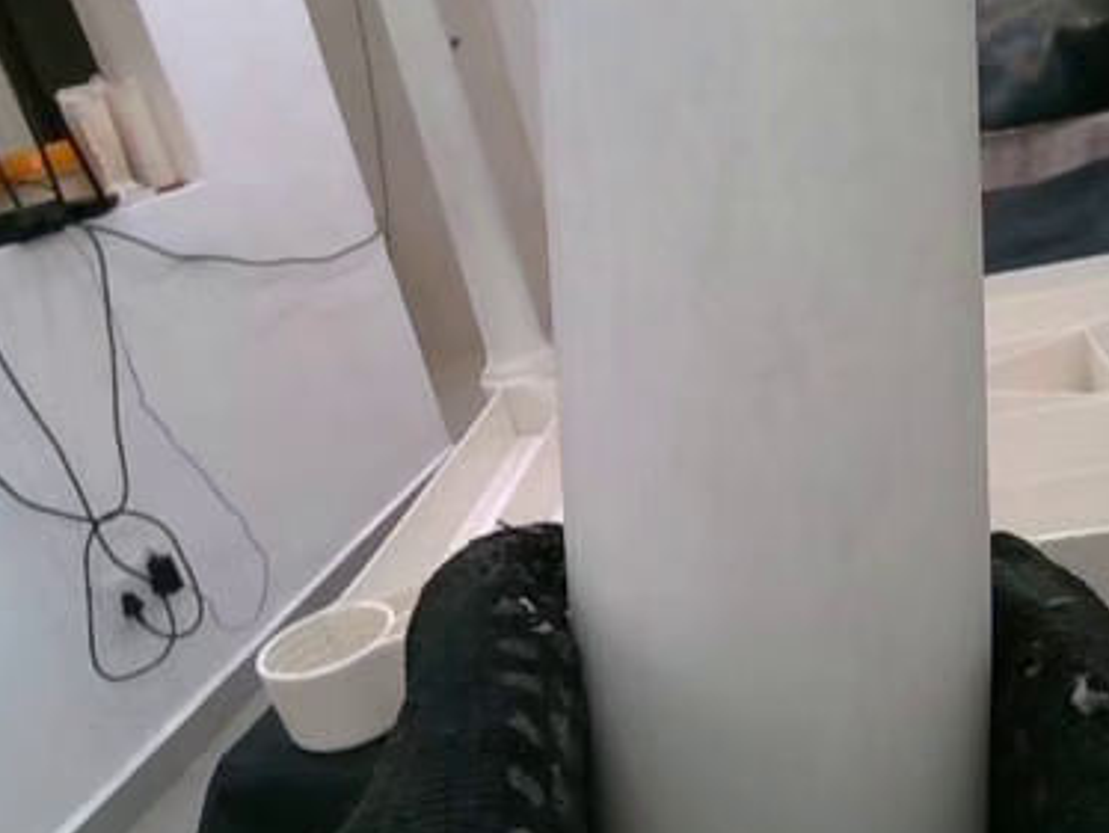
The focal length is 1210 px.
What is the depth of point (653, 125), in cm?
7.2
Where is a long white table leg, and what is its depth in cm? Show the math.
Location: (763, 419)
Opposite edges: (566, 546), (987, 532)
Size in the image = sqrt((987 - 566)^2 + (546 - 532)^2) = 421 px
Actual size ≈ 2.7 cm
Depth = focal length * actual size / size in the image = 1210 * 2.7 / 421 = 7.8 cm
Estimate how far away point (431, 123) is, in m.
0.625
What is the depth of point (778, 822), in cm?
7.3
